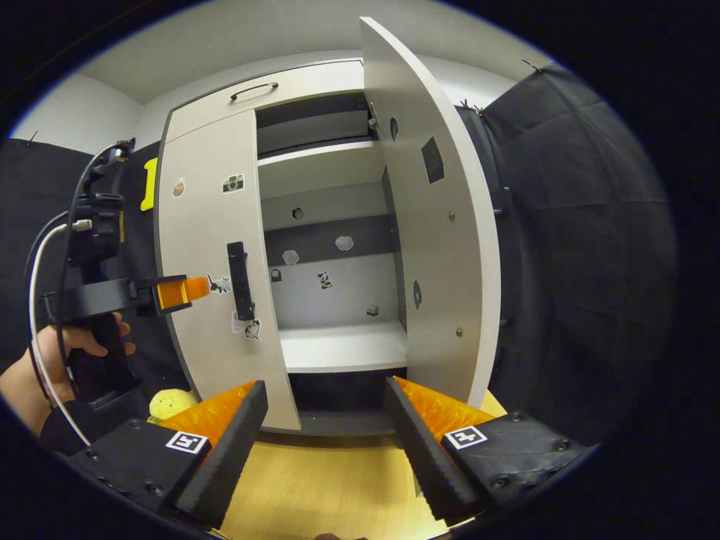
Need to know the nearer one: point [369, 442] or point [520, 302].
point [369, 442]
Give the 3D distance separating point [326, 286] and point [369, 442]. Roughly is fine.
449 millimetres
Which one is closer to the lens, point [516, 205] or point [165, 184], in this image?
point [165, 184]
